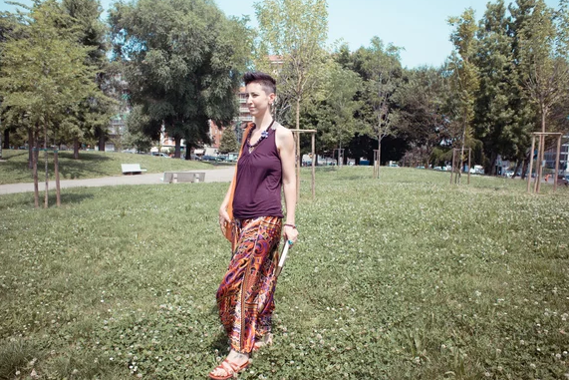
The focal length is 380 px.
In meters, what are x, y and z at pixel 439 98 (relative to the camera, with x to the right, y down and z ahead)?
(18.45, -10.88, 45.56)

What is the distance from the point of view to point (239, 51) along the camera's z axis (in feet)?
82.0

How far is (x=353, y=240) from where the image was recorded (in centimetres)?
777

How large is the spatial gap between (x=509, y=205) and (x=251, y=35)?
12848mm

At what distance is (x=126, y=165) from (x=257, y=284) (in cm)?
2872

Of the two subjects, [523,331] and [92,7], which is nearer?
[523,331]

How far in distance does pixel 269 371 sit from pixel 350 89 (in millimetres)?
38177

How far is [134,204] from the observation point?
13581 millimetres

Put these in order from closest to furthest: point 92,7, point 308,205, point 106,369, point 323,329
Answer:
point 106,369
point 323,329
point 308,205
point 92,7

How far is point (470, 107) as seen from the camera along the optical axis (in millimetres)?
19852

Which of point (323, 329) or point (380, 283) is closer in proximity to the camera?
point (323, 329)

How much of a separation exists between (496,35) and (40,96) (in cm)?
4092

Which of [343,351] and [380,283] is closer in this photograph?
[343,351]

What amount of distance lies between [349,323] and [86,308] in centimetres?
351

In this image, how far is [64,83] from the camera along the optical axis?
1250 cm

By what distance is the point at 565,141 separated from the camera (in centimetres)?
4087

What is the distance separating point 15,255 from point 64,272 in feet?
5.38

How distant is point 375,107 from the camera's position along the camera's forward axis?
4761 cm

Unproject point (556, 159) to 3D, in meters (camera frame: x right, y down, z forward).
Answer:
(12.00, -1.36, 16.96)

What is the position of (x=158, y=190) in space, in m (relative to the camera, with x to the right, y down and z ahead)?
(-5.86, 0.00, 17.76)

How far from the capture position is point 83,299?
539 cm

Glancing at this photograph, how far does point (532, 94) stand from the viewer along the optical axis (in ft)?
59.2

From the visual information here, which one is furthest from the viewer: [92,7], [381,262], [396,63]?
[396,63]
